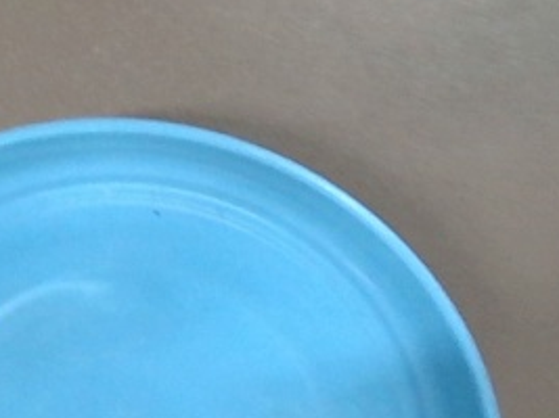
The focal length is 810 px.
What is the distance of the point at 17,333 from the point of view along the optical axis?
0.695 ft

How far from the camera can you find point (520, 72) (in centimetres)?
22.2

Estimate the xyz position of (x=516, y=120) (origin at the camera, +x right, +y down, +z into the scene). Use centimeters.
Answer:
(6.2, -2.3, 22.3)

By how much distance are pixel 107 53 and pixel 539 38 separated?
0.368 feet

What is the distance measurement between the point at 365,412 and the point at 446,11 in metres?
0.108

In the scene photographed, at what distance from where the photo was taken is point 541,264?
22.7 centimetres

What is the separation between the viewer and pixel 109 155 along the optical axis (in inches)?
7.79

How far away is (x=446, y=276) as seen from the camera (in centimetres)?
22.5

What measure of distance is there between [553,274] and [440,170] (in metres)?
0.043

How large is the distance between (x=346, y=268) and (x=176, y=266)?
1.75 inches

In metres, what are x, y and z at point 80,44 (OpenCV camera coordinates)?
(-0.052, -0.042, 0.212)

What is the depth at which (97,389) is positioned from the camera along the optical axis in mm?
215

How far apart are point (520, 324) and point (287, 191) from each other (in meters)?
0.080

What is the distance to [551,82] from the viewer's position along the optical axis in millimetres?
223

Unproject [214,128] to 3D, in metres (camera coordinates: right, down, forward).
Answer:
(-0.017, -0.021, 0.217)

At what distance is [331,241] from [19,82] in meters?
0.091

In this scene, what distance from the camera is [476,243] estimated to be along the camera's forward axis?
0.739ft

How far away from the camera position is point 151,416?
0.712ft
